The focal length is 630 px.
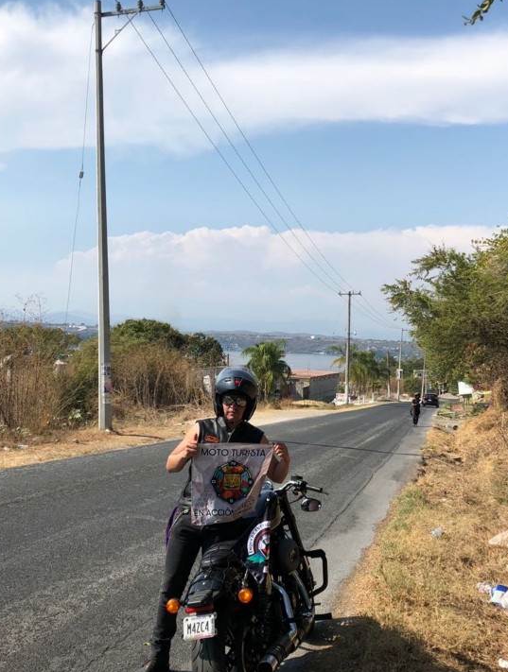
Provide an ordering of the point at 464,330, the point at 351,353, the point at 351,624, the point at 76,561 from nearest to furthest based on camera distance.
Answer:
the point at 351,624, the point at 76,561, the point at 464,330, the point at 351,353

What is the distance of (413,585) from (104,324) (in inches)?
524

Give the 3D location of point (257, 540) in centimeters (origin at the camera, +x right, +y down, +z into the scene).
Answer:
(2, 113, 344)

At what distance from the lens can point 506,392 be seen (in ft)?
64.4

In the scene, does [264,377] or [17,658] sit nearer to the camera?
[17,658]

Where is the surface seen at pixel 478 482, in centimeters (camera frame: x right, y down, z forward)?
(357, 234, 981)

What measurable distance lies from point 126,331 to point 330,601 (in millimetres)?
54594

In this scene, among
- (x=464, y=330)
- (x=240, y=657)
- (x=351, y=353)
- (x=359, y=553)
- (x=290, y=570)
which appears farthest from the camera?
(x=351, y=353)

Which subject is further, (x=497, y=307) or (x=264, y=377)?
(x=264, y=377)

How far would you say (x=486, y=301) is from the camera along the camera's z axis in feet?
59.6

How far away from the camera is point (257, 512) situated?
3.65 m

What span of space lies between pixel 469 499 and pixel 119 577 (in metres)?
5.25

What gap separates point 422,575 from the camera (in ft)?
17.8

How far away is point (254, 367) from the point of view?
155 ft

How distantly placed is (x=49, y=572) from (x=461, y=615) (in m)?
3.47

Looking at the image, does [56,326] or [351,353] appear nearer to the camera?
[56,326]

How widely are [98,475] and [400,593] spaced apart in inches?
249

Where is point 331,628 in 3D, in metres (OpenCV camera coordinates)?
(0.58, 2.18, 4.58)

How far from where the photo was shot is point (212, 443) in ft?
11.8

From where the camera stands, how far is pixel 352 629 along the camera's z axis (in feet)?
14.6

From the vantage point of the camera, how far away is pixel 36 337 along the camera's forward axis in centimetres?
1526

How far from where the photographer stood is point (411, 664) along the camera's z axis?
146 inches

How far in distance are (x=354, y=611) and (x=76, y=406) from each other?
56.7ft
